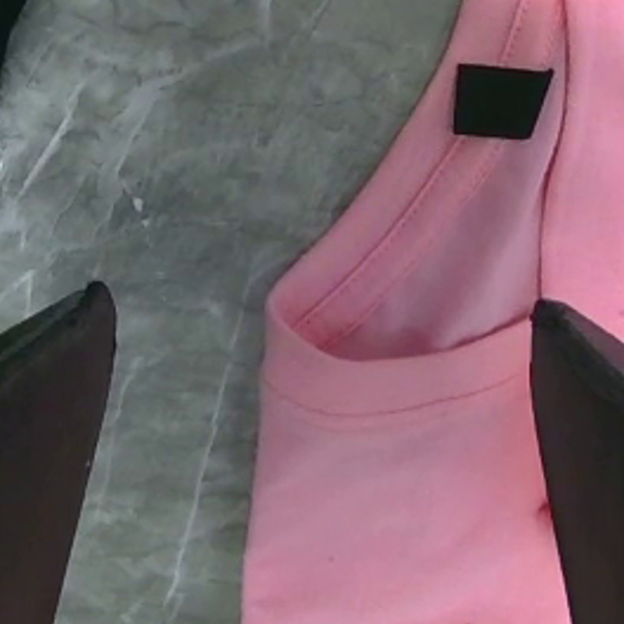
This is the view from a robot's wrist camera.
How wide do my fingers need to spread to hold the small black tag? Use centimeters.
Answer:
1.9 cm.
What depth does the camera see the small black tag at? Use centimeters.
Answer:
20.5 cm.
